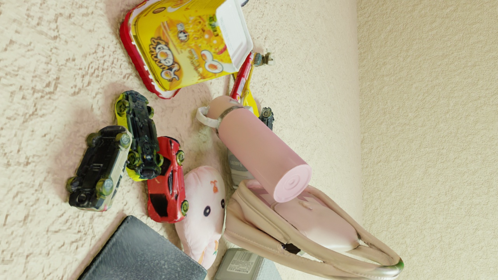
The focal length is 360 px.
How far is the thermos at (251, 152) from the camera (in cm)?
52.1
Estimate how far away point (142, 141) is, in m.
0.391
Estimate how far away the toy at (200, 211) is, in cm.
50.6
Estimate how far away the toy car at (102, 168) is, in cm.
35.5
